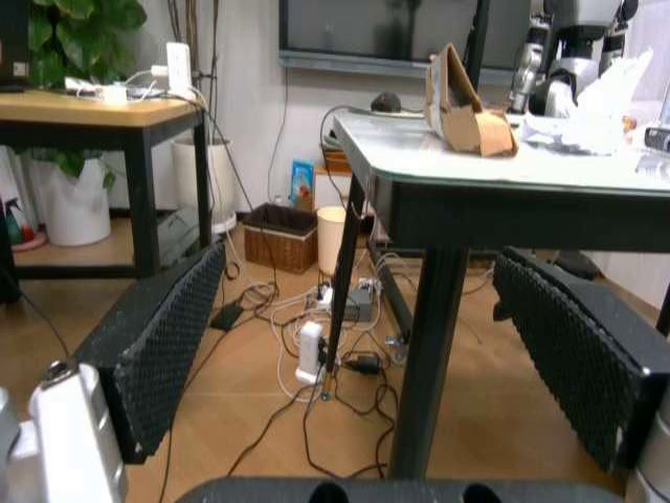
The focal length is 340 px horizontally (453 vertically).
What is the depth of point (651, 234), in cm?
29.4
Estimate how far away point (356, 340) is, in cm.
154.1
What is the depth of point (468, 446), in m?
1.126
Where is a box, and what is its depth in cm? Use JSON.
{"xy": [283, 230], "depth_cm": 198.3}
